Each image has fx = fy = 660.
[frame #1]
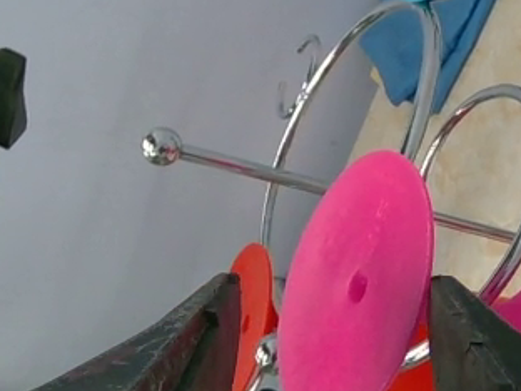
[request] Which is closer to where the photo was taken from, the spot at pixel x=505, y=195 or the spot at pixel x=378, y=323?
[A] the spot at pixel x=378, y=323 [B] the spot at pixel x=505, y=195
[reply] A
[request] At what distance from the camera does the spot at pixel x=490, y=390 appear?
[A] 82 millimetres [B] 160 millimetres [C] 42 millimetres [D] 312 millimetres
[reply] A
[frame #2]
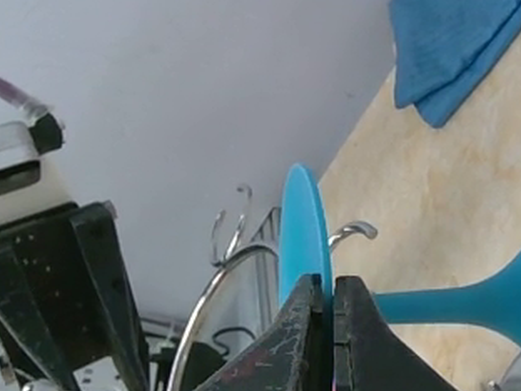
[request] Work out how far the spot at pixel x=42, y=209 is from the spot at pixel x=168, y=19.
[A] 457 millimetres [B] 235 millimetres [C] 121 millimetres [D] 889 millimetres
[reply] A
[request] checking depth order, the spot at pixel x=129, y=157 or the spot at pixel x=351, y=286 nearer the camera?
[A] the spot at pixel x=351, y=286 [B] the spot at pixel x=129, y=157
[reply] A
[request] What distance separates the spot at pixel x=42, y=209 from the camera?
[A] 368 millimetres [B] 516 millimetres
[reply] A
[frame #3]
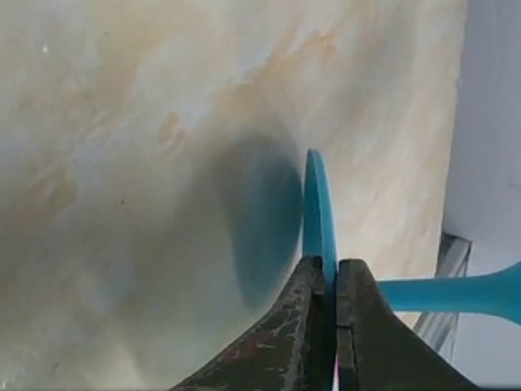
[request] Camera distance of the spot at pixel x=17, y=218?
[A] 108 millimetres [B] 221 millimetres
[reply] A
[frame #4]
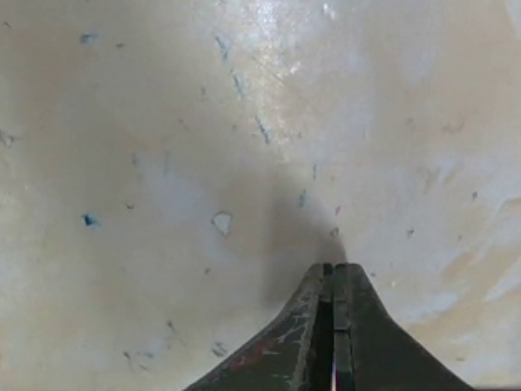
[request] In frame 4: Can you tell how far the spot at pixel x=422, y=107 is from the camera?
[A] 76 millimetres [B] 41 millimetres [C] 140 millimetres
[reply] C
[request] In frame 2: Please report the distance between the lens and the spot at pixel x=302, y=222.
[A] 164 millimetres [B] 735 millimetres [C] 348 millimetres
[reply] A
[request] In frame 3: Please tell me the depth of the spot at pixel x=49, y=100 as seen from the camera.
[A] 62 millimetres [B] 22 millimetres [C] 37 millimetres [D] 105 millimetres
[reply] D
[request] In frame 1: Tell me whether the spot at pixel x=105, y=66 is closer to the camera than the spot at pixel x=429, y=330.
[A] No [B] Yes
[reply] A
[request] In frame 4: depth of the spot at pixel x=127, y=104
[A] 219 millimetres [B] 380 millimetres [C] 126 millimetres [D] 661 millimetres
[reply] C
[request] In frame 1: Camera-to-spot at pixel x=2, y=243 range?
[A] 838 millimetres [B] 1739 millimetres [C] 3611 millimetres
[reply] A
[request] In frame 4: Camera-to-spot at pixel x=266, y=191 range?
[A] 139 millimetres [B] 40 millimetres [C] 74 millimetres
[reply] A
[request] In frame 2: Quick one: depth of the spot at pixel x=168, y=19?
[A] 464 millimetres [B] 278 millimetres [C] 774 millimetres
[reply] C
